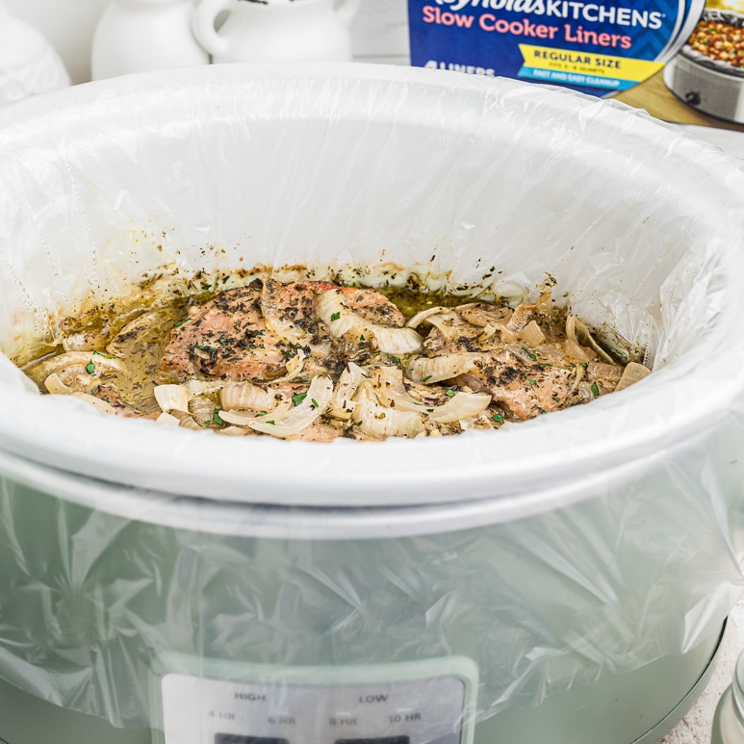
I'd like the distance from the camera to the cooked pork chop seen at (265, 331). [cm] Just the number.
76.7
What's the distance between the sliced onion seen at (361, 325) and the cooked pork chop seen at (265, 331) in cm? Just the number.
4.0
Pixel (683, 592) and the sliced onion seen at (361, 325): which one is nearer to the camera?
pixel (683, 592)
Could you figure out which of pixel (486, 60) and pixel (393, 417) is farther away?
pixel (486, 60)
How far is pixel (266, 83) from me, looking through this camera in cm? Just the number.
77.0
